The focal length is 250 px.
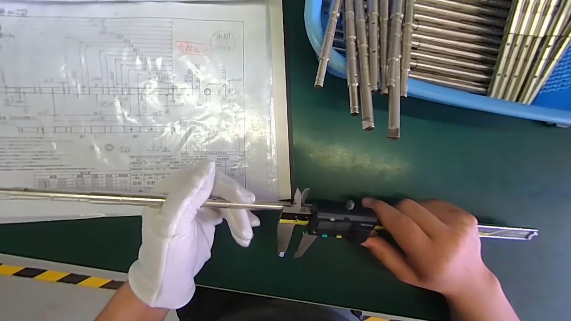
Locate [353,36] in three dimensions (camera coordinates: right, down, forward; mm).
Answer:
(55, -101, 205)

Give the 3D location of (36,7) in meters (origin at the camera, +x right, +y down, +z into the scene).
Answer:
(-0.248, -0.152, 0.251)

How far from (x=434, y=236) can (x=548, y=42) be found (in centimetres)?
22.3

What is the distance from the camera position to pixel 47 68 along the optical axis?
0.244 metres

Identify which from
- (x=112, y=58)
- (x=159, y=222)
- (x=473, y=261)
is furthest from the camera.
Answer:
(x=112, y=58)

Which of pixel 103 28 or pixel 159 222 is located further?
pixel 103 28

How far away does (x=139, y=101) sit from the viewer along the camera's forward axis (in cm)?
25.6

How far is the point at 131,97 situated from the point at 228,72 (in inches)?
3.94

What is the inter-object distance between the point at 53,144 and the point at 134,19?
14.8 cm

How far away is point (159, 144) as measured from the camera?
0.852 feet

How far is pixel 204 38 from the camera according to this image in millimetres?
256

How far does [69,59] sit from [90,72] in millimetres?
20

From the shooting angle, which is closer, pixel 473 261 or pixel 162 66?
pixel 473 261

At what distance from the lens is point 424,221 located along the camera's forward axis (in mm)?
217

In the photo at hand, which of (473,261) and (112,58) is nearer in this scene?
(473,261)

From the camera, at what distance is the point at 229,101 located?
26.2cm

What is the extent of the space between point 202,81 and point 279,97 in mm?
81

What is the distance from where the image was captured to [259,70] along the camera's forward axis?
0.263 metres

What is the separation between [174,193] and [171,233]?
2.8 cm

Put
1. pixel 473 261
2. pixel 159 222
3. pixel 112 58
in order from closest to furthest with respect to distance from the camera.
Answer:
pixel 159 222 < pixel 473 261 < pixel 112 58

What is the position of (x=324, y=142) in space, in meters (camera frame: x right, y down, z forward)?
(0.043, -0.020, 0.283)

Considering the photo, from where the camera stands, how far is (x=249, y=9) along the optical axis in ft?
0.858

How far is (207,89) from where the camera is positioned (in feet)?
0.852
